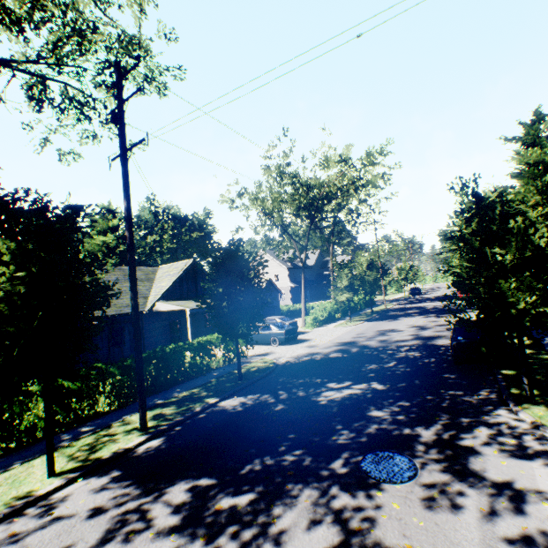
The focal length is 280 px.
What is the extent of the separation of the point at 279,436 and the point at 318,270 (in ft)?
190

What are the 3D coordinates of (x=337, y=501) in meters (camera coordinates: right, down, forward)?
(1.15, 4.13, 5.15)

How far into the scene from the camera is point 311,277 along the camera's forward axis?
201 feet

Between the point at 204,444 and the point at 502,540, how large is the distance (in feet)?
21.0

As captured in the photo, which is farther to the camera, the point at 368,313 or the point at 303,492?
the point at 368,313

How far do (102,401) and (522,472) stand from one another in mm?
13815

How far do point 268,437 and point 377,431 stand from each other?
113 inches

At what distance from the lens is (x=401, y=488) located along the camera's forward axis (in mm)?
5294

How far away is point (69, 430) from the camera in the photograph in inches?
370

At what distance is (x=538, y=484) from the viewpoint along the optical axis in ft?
16.5

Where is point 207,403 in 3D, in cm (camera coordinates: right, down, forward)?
(-242, 475, 1036)

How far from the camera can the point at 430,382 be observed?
33.9 feet

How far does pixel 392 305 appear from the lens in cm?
3925

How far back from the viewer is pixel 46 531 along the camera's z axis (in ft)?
17.2

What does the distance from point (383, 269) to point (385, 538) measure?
126 feet

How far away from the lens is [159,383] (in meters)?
12.0

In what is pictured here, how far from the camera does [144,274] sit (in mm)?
27702

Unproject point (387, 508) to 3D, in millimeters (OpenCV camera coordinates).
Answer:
(1950, 4025, 4866)

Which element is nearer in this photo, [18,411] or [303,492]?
[303,492]

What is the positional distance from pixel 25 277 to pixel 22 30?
10240 mm

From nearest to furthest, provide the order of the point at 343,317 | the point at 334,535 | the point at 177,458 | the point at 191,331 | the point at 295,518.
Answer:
the point at 334,535
the point at 295,518
the point at 177,458
the point at 191,331
the point at 343,317

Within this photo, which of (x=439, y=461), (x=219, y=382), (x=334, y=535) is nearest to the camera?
(x=334, y=535)
